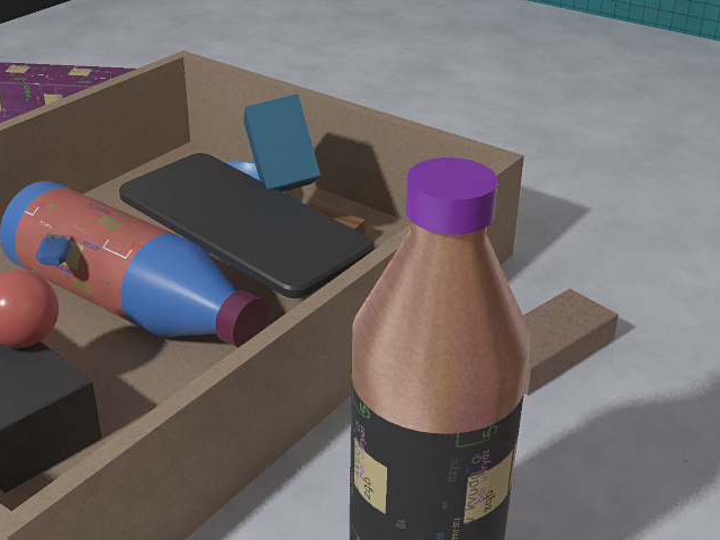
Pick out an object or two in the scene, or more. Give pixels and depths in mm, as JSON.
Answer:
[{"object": "plug", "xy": [54, 249], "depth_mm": 571}, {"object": "bottle", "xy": [438, 371], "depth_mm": 342}, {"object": "ball", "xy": [17, 308], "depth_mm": 501}]

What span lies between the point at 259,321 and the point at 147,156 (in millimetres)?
271

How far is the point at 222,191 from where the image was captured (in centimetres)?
62.2

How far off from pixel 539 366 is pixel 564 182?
0.26m

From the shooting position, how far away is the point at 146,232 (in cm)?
58.8

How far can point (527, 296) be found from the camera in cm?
64.7

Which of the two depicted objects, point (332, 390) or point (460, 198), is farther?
point (332, 390)

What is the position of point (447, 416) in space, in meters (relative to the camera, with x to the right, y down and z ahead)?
(0.030, 0.051, 0.350)

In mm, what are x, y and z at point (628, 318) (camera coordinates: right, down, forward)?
(166, 30, 628)

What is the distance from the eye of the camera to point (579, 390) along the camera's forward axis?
568 millimetres

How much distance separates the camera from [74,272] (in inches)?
23.41

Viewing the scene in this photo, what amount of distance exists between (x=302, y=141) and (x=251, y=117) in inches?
1.35

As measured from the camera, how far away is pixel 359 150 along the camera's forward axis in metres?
0.72

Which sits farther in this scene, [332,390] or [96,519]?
[332,390]

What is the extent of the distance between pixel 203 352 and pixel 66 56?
507 mm

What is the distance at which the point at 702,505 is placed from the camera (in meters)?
0.50

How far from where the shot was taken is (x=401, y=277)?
13.63 inches

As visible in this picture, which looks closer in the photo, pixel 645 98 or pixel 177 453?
pixel 177 453
